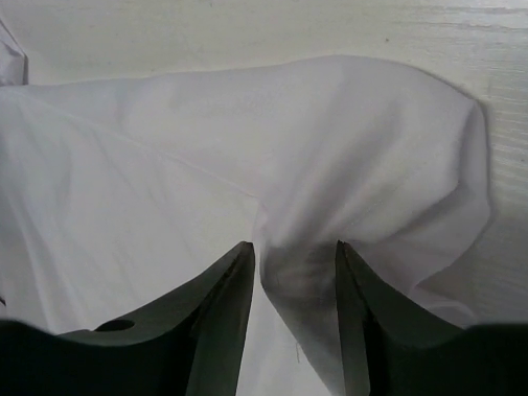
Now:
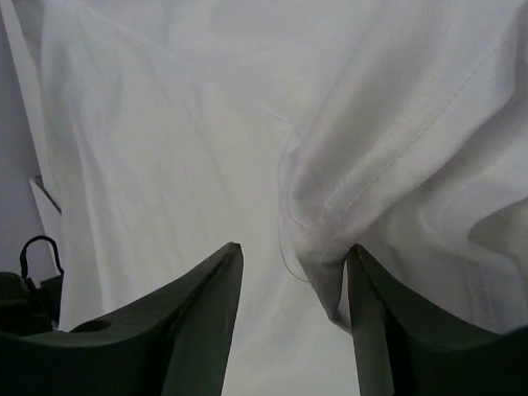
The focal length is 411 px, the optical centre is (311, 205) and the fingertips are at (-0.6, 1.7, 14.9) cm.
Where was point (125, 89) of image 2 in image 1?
[76, 173]
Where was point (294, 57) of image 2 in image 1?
[257, 139]
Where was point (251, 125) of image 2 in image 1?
[218, 201]
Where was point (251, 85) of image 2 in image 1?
[215, 164]
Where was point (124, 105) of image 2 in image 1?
[76, 188]
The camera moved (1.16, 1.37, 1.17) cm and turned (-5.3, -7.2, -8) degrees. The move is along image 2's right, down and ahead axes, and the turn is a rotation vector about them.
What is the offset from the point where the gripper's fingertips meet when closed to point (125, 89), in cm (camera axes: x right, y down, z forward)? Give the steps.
In image 1: (76, 173)
Lens distortion: small
With the camera's turn undone = (76, 173) rotated by (5.3, 7.2, 8) degrees = (146, 110)
Disparity in x = 146 − 125 = 21 px
Pixels from centre = 146 − 311 = -165 px
Depth = (focal length × move right − pixels from centre × move ahead) ÷ disparity = (411 × 1.16 − (-165) × 1.17) ÷ 21 = (476.76 − (-193.05)) ÷ 21 = 669.81 ÷ 21 = 31.9 cm
Right of the camera ≈ -14.6 cm
Down from the camera ≈ -9.1 cm
Offset = (right, down, depth) − fingertips = (-14.6, -9.1, 31.9) − (-0.6, 1.7, 14.9) = (-14.0, -10.8, 17.0) cm
Would closing now pinch that exact spot? no
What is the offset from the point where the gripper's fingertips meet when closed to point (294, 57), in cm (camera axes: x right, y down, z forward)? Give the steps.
In image 1: (257, 139)
Lens distortion: small
With the camera's turn undone = (257, 139) rotated by (5.3, 7.2, 8) degrees = (321, 97)
Disparity in y = 97 − 57 = 40 px
Pixels from centre = 97 − 205 = -108 px
Depth = (focal length × move down − pixels from centre × move ahead) ÷ disparity = (411 × 1.37 − (-108) × 1.17) ÷ 40 = (563.07 − (-126.36)) ÷ 40 = 689.43 ÷ 40 = 17.2 cm
Right of the camera = (x − centre x) × depth ÷ focal length = (294 − 311) × 17.2 ÷ 411 = -0.7 cm
Down from the camera = (y − centre y) × depth ÷ focal length = (57 − 205) × 17.2 ÷ 411 = -6.2 cm
Offset = (right, down, depth) − fingertips = (-0.7, -6.2, 17.2) − (-0.6, 1.7, 14.9) = (-0.1, -7.9, 2.3) cm
Would closing now pinch that exact spot? no
